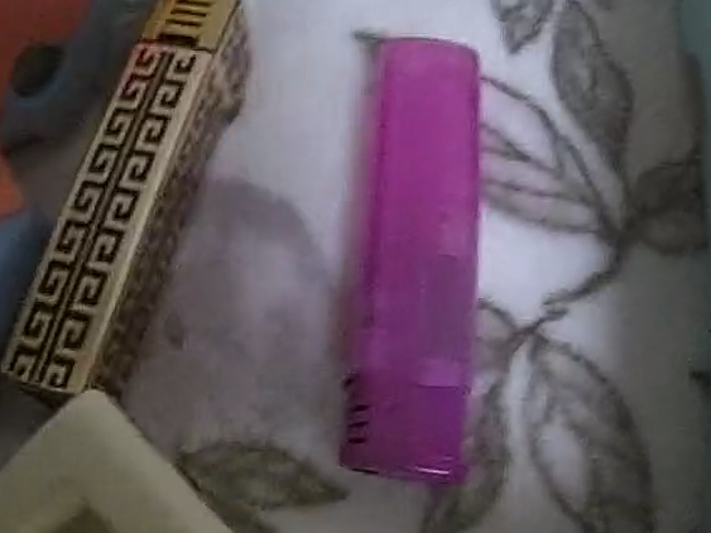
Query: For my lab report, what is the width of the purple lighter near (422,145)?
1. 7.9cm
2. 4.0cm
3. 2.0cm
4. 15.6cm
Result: 3. 2.0cm
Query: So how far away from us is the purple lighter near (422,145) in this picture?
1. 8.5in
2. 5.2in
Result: 2. 5.2in
